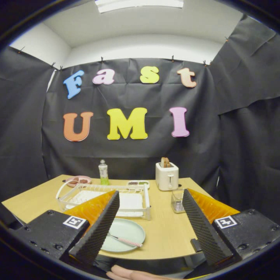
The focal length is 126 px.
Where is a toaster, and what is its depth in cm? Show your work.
Location: (167, 176)
Opposite edges: (155, 176), (178, 176)
Span in pixels = 178 − 155 = 23 px
True span ≈ 13.7 cm
Depth = focal length × true span / span in pixels = 126 × 13.7 / 23 = 75.1 cm
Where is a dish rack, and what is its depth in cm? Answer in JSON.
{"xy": [130, 201], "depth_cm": 55.5}
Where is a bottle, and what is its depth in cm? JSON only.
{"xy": [103, 172], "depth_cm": 77.4}
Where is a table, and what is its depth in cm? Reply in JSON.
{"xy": [165, 233], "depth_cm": 31.1}
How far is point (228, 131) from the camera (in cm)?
94.0
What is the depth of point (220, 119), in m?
1.07
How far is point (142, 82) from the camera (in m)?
1.04
